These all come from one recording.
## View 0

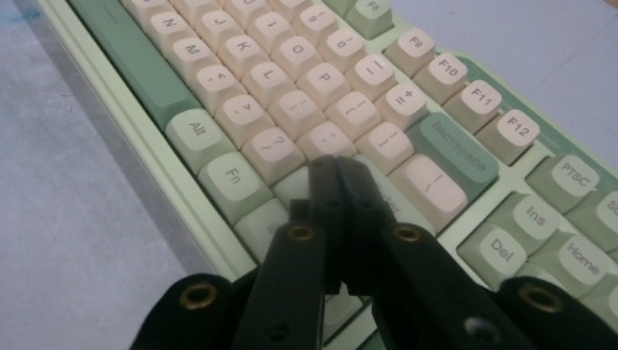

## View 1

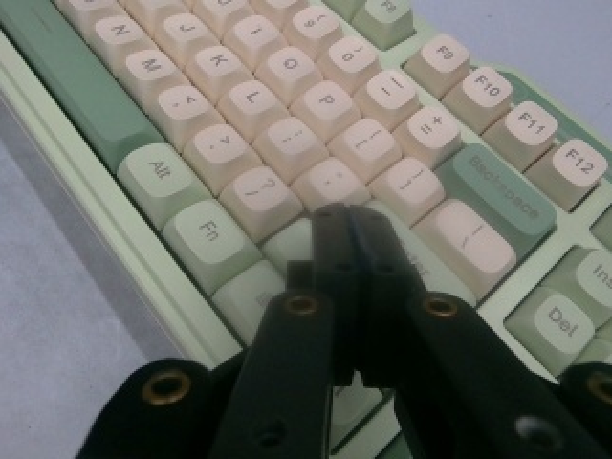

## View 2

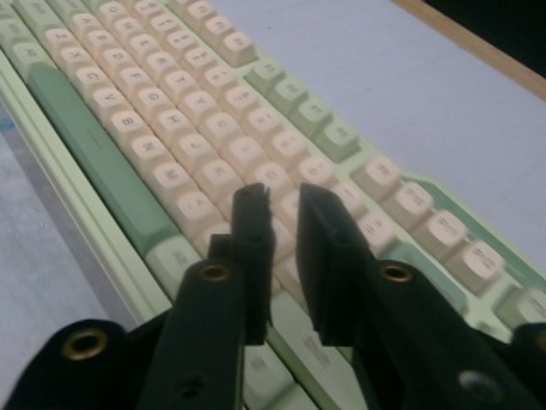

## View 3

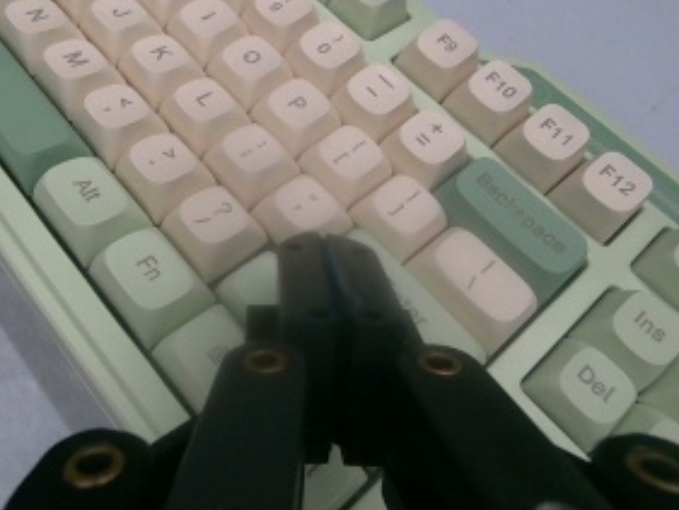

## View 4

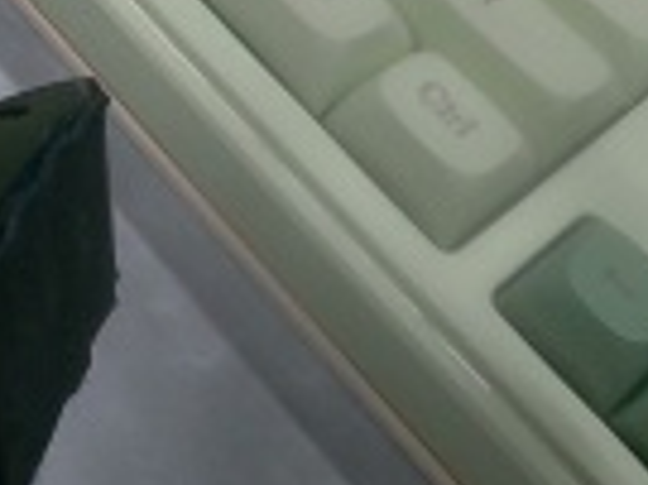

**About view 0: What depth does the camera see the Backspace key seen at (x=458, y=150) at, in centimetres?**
12 cm, roughly.

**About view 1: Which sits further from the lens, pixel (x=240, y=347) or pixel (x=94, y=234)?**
I'd go with pixel (x=94, y=234).

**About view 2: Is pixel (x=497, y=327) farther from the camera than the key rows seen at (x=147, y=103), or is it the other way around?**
It would be the key rows seen at (x=147, y=103).

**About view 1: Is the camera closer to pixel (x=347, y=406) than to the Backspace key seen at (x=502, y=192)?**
Yes

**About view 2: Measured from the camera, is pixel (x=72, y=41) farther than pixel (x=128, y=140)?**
Yes

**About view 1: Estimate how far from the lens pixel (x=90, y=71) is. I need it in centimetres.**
Depth: 13 cm.

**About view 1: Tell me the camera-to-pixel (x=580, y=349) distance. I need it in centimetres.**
11 cm.

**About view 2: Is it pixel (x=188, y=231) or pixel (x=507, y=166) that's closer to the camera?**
Pixel (x=188, y=231).

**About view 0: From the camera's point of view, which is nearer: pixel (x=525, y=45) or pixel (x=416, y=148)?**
Should be pixel (x=416, y=148).

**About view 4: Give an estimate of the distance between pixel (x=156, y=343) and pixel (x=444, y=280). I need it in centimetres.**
The distance is about 4 cm.

